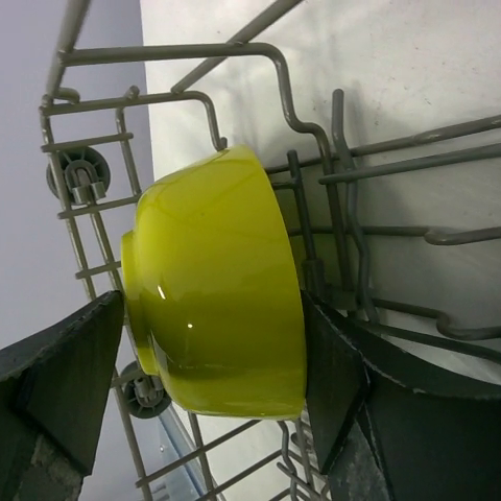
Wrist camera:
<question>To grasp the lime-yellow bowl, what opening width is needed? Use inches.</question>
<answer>2.1 inches</answer>
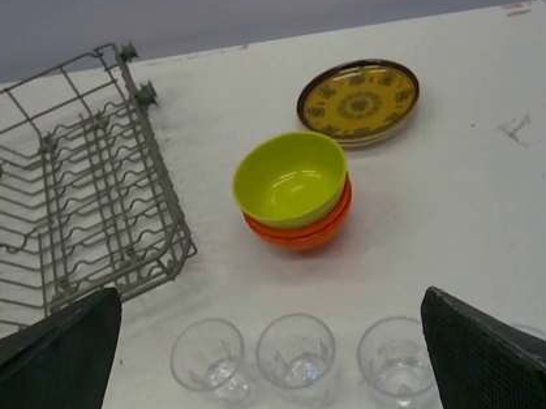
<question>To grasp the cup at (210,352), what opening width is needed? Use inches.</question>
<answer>2.8 inches</answer>
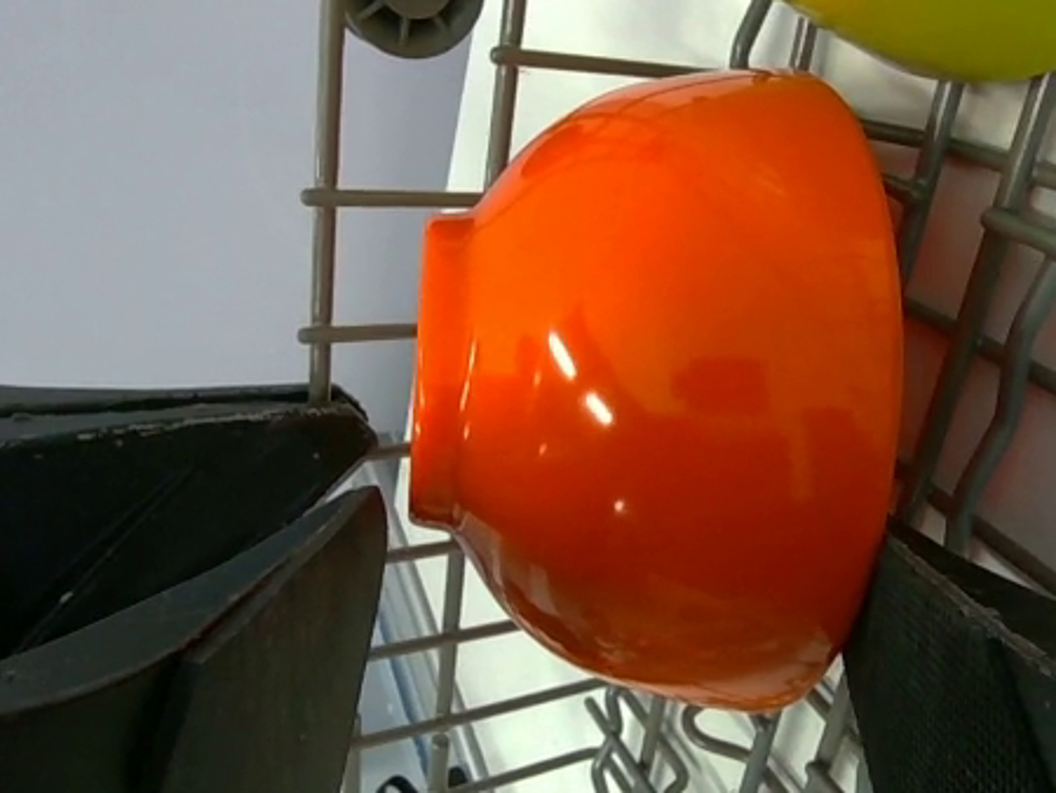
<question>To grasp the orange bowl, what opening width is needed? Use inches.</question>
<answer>2.4 inches</answer>
